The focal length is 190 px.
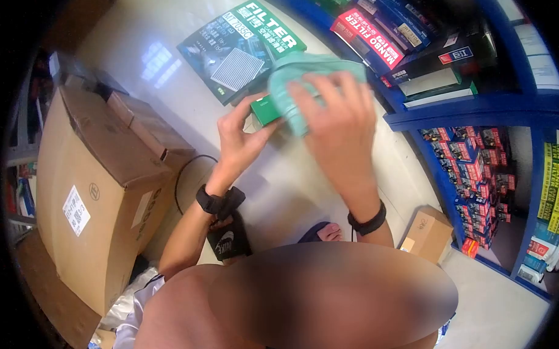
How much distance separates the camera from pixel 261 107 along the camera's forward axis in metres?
0.254

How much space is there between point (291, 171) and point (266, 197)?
0.334 feet

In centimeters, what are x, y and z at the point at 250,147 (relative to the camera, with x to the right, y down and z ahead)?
(-4.6, -4.3, 29.1)

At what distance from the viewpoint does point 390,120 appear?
0.530 meters

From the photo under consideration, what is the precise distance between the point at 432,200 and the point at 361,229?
639 mm

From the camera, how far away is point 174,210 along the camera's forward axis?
1.524ft

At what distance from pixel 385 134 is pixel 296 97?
48.9 cm

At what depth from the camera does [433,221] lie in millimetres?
506

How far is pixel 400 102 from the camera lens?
44.7cm

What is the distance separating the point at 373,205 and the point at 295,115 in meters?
0.167

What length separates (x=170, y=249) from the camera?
0.973 feet

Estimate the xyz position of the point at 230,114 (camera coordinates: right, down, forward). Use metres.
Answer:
(-0.073, -0.087, 0.259)

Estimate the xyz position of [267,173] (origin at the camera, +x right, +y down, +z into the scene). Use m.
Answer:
(-0.034, -0.003, 0.536)

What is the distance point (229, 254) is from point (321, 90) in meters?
0.456

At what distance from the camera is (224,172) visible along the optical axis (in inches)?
11.85

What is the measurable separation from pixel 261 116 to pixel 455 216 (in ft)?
2.918

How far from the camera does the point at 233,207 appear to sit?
36.6 cm

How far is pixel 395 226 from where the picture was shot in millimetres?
596
